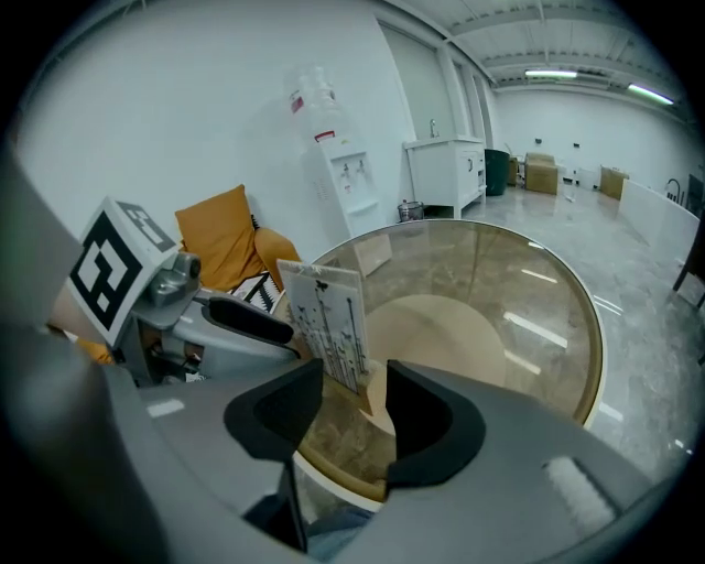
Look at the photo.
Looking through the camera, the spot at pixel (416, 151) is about 48 inches away.
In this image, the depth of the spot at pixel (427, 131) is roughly 61 inches.
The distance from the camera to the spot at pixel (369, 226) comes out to 38 inches.
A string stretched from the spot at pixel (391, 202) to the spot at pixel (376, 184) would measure 22 inches.
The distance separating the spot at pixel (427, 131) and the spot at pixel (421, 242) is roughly 84 inches.
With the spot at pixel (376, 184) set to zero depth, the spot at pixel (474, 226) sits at -21 inches.
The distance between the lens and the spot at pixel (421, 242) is 20 inches.
